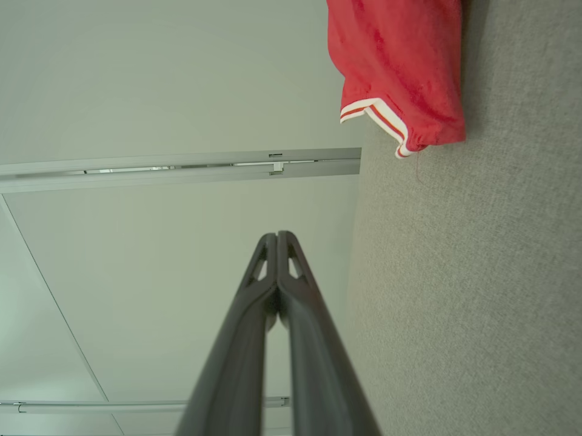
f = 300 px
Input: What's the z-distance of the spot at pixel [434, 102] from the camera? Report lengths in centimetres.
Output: 17.1 centimetres
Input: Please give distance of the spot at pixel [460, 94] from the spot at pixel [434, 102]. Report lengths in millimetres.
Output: 16 millimetres
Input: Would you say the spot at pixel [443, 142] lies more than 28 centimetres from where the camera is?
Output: no
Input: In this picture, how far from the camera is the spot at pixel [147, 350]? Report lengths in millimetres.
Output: 874 millimetres
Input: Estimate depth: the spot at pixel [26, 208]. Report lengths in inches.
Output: 25.1 inches
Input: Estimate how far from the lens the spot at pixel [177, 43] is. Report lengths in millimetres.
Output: 539 millimetres
